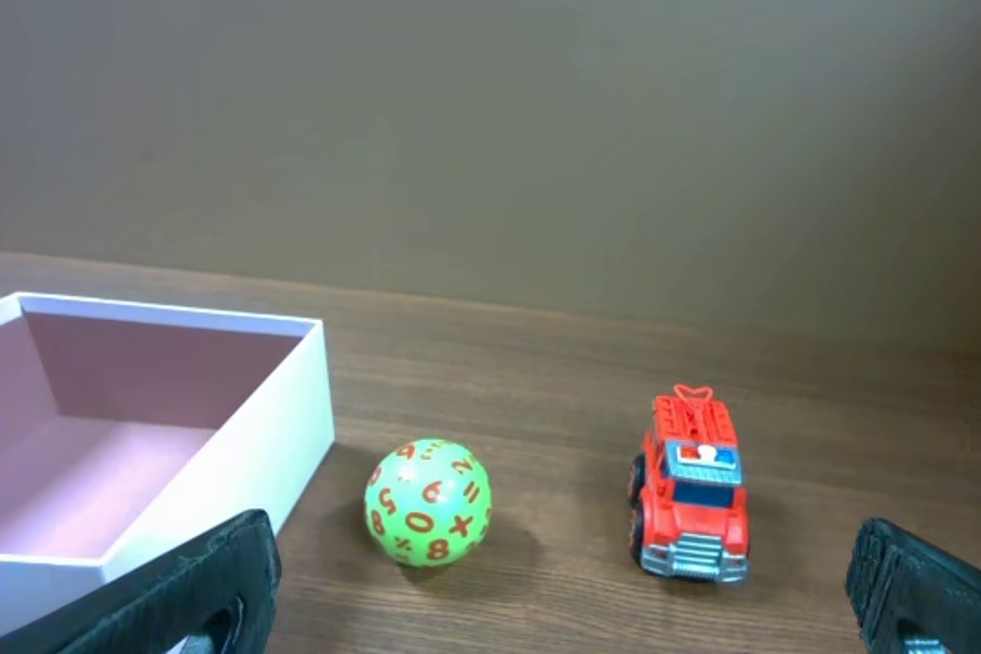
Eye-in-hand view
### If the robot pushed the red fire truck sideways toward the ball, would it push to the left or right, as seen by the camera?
Left.

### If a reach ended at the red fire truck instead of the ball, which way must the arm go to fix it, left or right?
Left.

